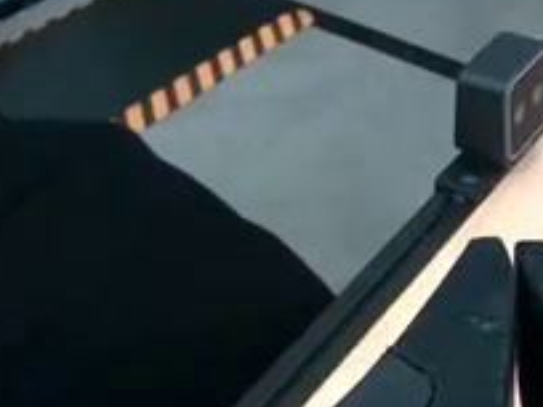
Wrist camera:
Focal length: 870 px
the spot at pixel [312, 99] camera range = 1.8 m
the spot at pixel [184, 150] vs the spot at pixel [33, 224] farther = The spot at pixel [184, 150]
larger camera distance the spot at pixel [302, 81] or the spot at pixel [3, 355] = The spot at pixel [302, 81]
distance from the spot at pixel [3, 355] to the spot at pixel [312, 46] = 1.6 m
